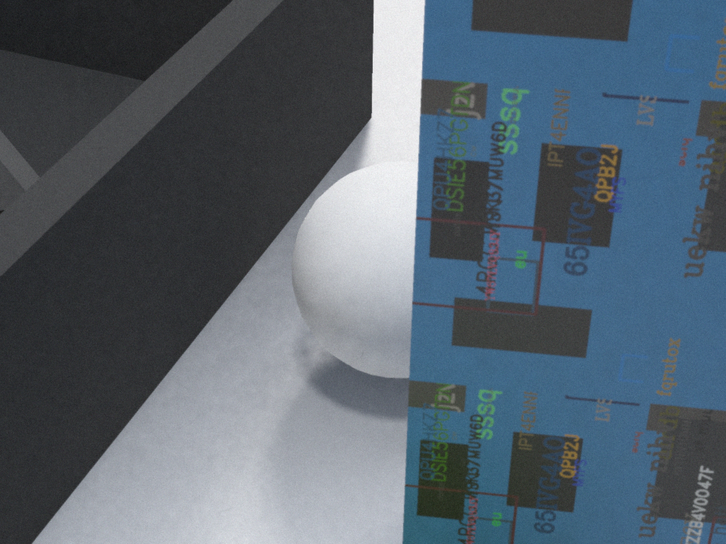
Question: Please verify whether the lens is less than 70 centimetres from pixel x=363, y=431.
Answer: yes

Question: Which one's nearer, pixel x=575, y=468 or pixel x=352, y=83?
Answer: pixel x=575, y=468

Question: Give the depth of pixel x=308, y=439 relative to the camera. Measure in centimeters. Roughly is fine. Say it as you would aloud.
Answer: thirty-eight centimetres

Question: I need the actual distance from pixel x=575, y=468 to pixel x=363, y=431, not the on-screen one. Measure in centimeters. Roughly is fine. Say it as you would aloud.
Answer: thirteen centimetres

